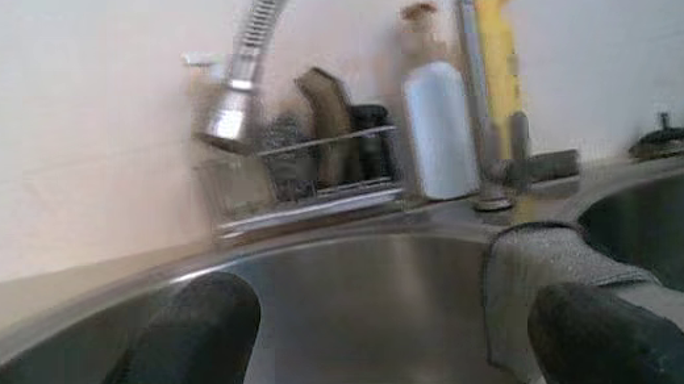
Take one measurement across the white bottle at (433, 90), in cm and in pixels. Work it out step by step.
True span ≈ 19.2 cm
Edges: (419, 3), (452, 197)
Span in the image = √((452 − 419)² + (197 − 3)²) = 197 px
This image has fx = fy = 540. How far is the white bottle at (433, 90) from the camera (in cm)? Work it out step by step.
Depth = focal length × true span ÷ span in the image = 540 × 19.2 ÷ 197 = 52.6 cm
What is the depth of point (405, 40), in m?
0.564
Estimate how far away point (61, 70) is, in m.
0.577
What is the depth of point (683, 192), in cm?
50.4
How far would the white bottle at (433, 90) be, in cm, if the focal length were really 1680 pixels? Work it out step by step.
Depth = focal length × true span ÷ span in the image = 1680 × 19.2 ÷ 197 = 163.7 cm
